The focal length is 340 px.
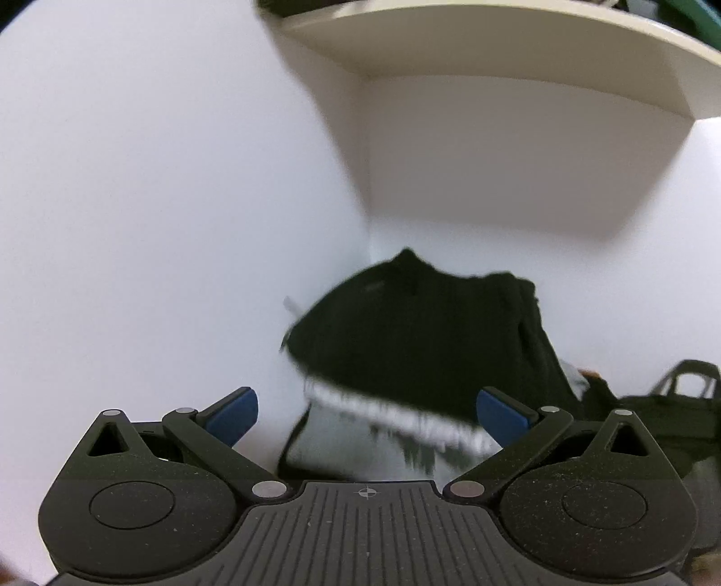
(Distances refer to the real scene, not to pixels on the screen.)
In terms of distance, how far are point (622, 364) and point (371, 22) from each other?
1.944ft

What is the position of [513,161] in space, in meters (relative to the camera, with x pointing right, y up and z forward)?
(0.200, 0.197, 0.400)

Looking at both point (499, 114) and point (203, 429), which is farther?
point (499, 114)

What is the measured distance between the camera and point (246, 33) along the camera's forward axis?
215 millimetres

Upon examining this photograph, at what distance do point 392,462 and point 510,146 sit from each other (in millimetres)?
416

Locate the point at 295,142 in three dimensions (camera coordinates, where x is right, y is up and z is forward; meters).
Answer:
(-0.078, 0.174, 0.325)

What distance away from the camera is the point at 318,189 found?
1.266 ft

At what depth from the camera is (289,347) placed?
14.33 inches

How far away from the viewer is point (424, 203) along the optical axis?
47.3 cm

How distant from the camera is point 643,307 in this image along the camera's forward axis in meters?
0.385

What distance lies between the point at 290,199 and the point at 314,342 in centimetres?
15.7

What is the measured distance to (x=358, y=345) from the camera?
14.66 inches

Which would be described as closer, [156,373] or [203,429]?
[203,429]

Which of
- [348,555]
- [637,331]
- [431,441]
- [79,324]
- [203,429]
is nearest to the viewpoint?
[348,555]

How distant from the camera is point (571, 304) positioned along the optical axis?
0.437 meters

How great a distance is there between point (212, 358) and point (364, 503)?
0.811ft

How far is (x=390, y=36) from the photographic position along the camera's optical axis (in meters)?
0.294
